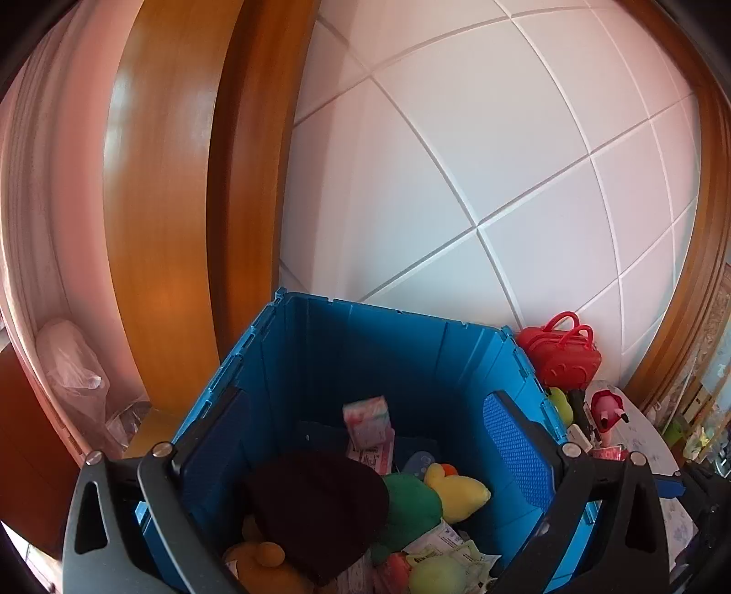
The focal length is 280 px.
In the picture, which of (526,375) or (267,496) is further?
(526,375)

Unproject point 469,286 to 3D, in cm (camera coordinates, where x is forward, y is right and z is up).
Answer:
(66.5, 26.2, 5.7)

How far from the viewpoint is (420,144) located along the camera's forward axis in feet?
1.663

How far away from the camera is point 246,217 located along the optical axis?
0.468 meters

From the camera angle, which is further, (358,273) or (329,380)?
(358,273)

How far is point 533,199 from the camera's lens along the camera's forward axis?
0.554 meters

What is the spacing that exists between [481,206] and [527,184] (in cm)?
13.8

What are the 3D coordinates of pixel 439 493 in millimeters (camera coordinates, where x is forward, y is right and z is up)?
(316, 104, -253)

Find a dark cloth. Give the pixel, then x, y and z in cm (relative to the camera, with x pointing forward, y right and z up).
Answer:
(320, 503), at (24.2, -4.6, -20.4)

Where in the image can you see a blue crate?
[393, 347]

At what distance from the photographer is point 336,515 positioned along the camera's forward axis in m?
0.234

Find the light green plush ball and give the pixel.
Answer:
(434, 577)

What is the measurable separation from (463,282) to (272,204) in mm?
468

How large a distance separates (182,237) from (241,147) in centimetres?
19.7

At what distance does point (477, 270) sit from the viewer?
64.4 centimetres

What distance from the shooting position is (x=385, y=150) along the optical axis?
1.686ft

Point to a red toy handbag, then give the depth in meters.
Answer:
(562, 354), 0.570 meters

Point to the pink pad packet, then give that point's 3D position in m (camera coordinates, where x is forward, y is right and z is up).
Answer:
(368, 418), at (0.478, 0.007, -0.196)

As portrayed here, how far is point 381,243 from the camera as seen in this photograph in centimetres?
61.3

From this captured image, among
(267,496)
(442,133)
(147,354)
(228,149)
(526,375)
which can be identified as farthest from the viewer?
(147,354)

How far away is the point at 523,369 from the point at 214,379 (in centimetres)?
40.6

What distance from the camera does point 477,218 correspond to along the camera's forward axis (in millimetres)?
584
